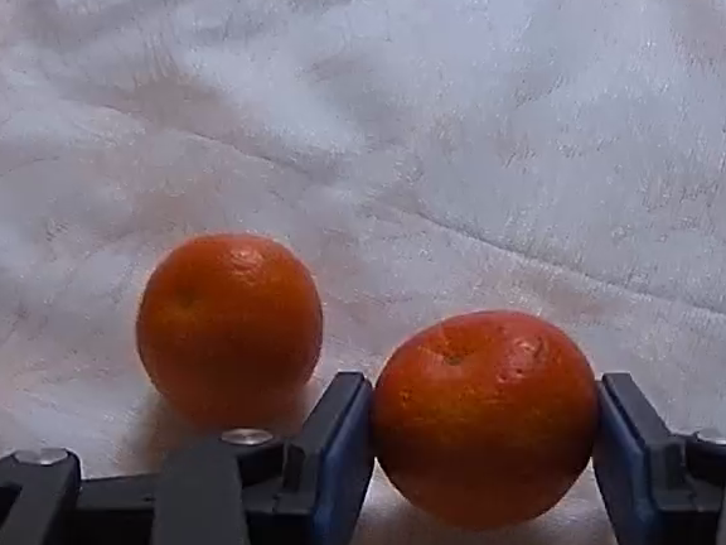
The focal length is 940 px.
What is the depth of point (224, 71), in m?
0.242
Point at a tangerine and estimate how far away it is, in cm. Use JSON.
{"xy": [484, 416], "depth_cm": 12.4}
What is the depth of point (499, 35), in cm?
25.5
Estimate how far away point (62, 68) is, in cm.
24.2
